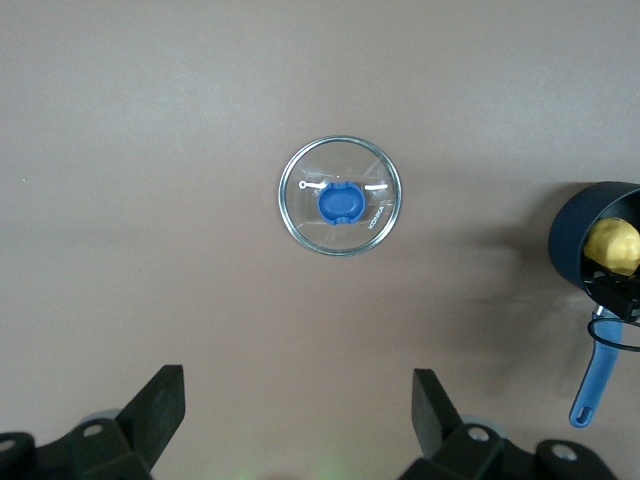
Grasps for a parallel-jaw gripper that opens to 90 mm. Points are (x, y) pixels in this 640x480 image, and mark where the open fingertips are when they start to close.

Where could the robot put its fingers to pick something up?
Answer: [[310, 202], [370, 199]]

